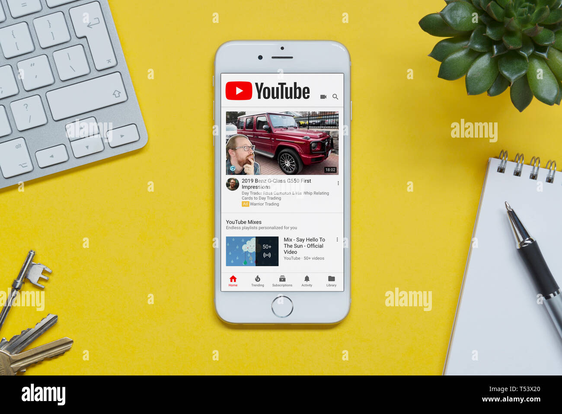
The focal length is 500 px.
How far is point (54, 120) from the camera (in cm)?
24.8
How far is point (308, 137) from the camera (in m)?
0.243
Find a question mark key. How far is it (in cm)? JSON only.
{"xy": [28, 112], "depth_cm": 24.8}
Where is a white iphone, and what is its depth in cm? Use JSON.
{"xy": [283, 182], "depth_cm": 24.7}
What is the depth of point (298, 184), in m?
0.246
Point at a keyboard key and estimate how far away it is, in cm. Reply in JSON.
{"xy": [86, 96], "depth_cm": 24.8}
